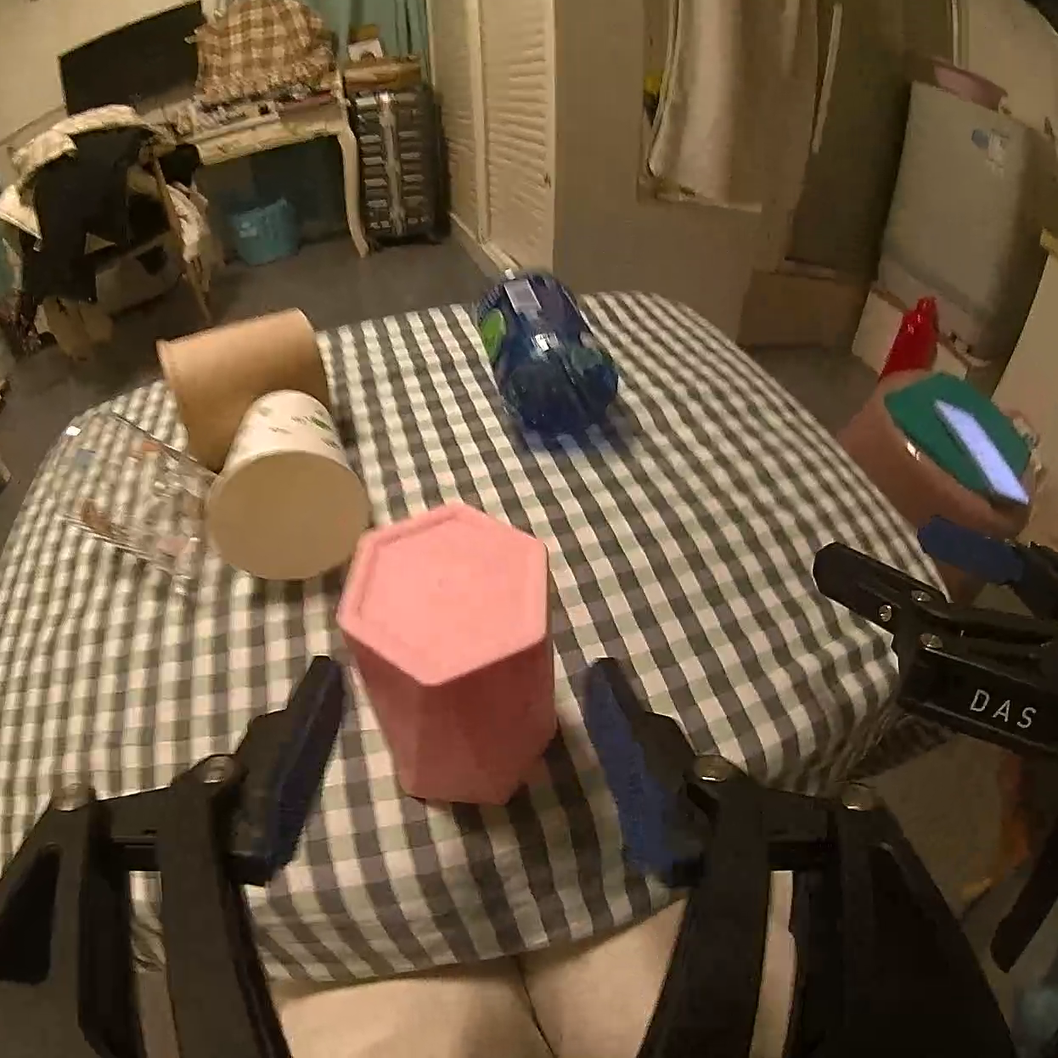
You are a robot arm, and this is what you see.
**Is a leftward sweep from the image centre the one that risks meeting the brown paper cup @ <220, 369>?**
yes

**Hauling the blue bottle @ <555, 377> over to the brown paper cup @ <220, 369>, which side of the blue bottle @ <555, 377> is the trailing side, left or right?**
right

**If I tell someone to run a cable straight from the camera to one object, which needs more cable, the pink hexagonal cup @ <441, 619> or the white paper cup @ <286, 500>?**
the white paper cup

**Dragging both straight at the camera, does the pink hexagonal cup @ <441, 619> reach it after the white paper cup @ <286, 500>?**
no

